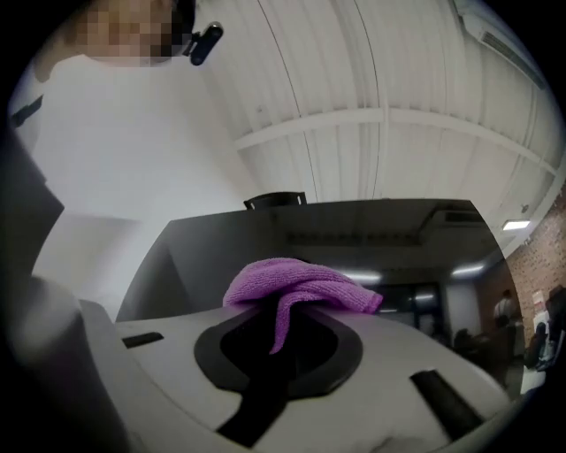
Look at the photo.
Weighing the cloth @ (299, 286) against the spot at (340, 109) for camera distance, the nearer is the cloth @ (299, 286).
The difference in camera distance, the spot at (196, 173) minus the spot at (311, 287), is 76 centimeters.
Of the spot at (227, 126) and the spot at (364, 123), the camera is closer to the spot at (364, 123).
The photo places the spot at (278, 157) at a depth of 141 centimeters.
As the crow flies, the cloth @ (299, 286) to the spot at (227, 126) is 156 centimeters.
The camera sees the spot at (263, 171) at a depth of 159 centimeters.
